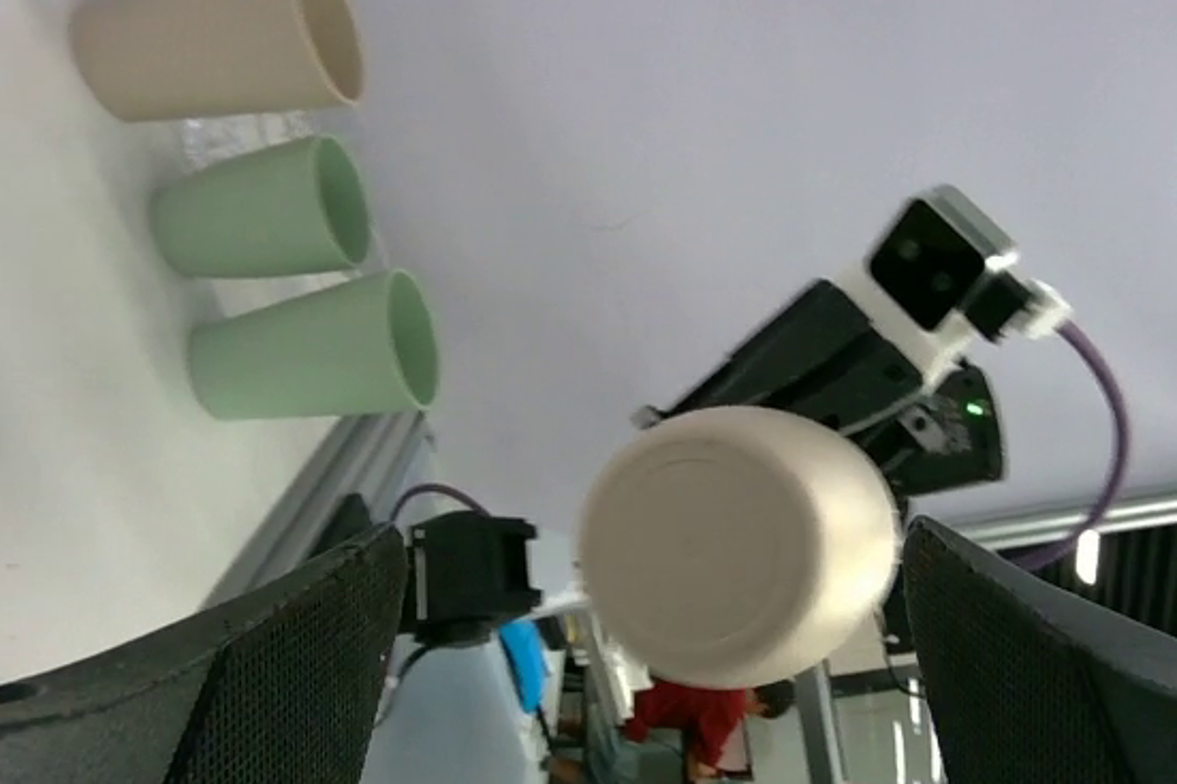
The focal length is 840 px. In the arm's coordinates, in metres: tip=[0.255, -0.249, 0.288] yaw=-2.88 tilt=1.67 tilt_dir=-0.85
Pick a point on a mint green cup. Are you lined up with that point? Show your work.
Mint green cup: at (347, 351)
Going straight down, the gripper lands: left of the image
Error right in the image: about 0.031 m
Error up in the image: about 0.319 m
Image right, in the arm's axes = (cos(yaw), sin(yaw)) = (cos(-2.88), sin(-2.88)) = (-0.966, -0.259)
Image up, in the arm's axes = (-sin(yaw), cos(yaw)) = (0.259, -0.966)
Move = error right * image right + error up * image up = 0.031 * (-0.966, -0.259) + 0.319 * (0.259, -0.966) = (0.053, -0.316) m
Goal = tip + move = (0.255, -0.249) + (0.053, -0.316) = (0.308, -0.565) m
Distance to move = sqrt(0.053^2 + (-0.316)^2) = 0.320 m
Lined up (within 0.02 m)? 0.320 >= 0.02, so no
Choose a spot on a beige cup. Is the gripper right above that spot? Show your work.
Beige cup: at (250, 33)
Going straight down, the gripper lands: left of the image
Error right in the image: about -0.135 m, ignoring height (the point only appears right of the landing spot because of the viewpoint)
Error up in the image: about 0.334 m
Image right, in the arm's axes = (cos(yaw), sin(yaw)) = (cos(-2.88), sin(-2.88)) = (-0.966, -0.259)
Image up, in the arm's axes = (-sin(yaw), cos(yaw)) = (0.259, -0.966)
Move = error right * image right + error up * image up = -0.135 * (-0.966, -0.259) + 0.334 * (0.259, -0.966) = (0.217, -0.288) m
Goal = tip + move = (0.255, -0.249) + (0.217, -0.288) = (0.472, -0.537) m
Distance to move = sqrt(0.217^2 + (-0.288)^2) = 0.361 m
Lined up (within 0.02 m)? 0.361 >= 0.02, so no
